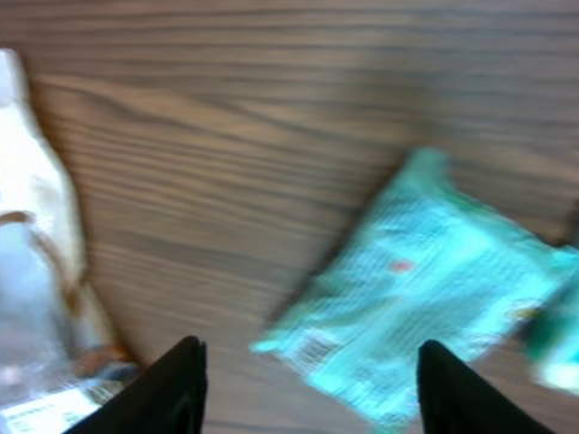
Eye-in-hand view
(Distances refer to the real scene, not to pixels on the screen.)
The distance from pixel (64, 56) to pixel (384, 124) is 15.4 cm.
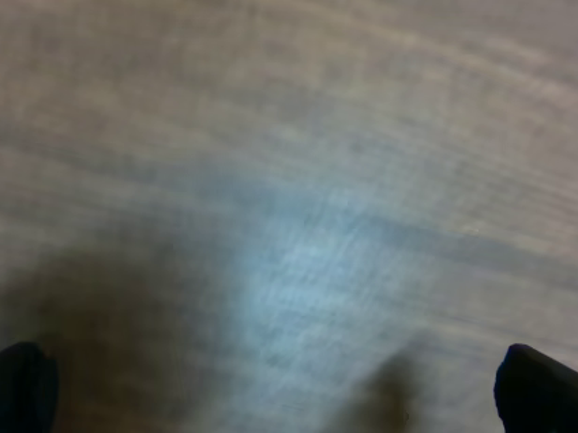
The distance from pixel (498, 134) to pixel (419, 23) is 4.6 cm.
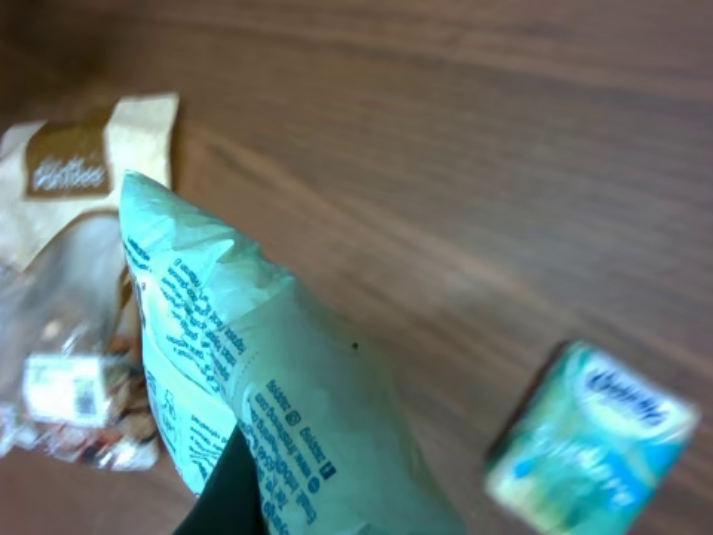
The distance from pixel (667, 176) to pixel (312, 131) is 17.5 cm.
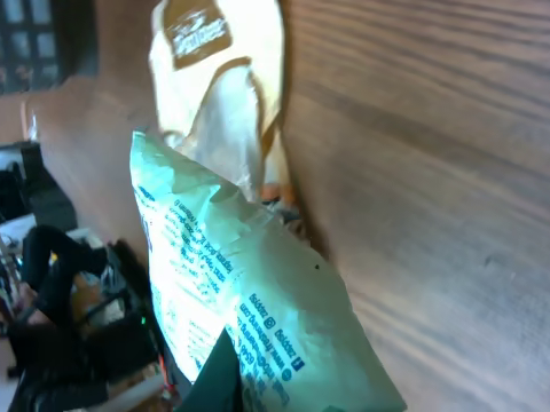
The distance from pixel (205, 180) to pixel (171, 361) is 36.9 cm.
